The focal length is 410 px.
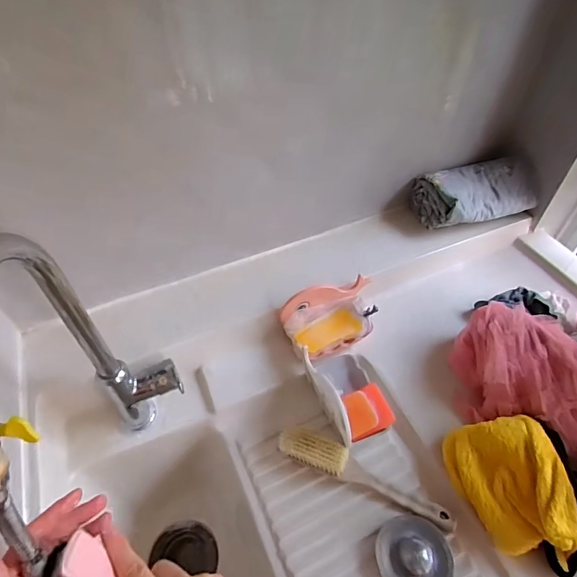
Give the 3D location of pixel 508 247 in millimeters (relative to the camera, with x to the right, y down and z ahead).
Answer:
(420, -79, 791)

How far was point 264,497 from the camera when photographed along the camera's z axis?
0.531 m

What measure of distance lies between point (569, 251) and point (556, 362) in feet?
1.393

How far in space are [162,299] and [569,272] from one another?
0.765m

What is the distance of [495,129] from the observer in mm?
745

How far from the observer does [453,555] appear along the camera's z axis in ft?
1.576

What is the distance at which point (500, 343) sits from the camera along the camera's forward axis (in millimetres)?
553

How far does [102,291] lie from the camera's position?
23.75 inches

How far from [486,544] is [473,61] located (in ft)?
2.418

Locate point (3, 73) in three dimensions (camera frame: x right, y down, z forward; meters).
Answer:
(-0.300, -0.226, 0.437)

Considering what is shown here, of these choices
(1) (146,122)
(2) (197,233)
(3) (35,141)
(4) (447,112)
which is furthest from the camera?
(4) (447,112)

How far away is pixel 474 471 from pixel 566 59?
620mm

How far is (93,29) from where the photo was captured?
48.4cm

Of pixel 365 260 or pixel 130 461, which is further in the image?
pixel 365 260

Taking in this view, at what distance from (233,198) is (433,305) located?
37.9 cm

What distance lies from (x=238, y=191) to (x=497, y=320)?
407 mm

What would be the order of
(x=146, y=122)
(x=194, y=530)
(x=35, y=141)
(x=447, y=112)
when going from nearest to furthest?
(x=35, y=141) < (x=146, y=122) < (x=194, y=530) < (x=447, y=112)

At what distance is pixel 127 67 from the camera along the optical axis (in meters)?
0.511

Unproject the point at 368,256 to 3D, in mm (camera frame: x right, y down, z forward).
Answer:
(145, -57, 753)

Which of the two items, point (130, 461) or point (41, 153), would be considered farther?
point (130, 461)

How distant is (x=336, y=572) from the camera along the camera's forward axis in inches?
18.47

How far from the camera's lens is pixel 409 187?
0.773 meters

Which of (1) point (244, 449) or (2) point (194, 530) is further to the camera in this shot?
(2) point (194, 530)
